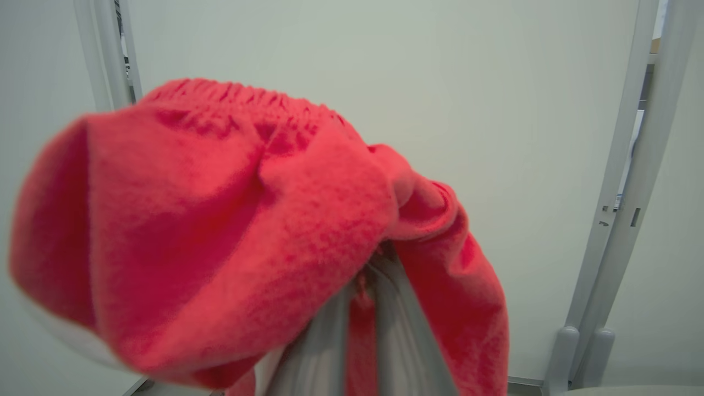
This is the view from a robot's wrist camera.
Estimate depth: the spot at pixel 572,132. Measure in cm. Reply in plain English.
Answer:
Along the camera's viewing axis, the spot at pixel 572,132 is 46.3 cm out.
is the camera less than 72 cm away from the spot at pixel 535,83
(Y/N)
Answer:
Y
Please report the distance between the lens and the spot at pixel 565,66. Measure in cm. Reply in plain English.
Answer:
The camera is separated from the spot at pixel 565,66 by 43.6 cm.
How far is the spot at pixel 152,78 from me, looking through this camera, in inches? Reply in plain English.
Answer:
Relative to the camera, the spot at pixel 152,78 sits at a depth of 23.1 in.
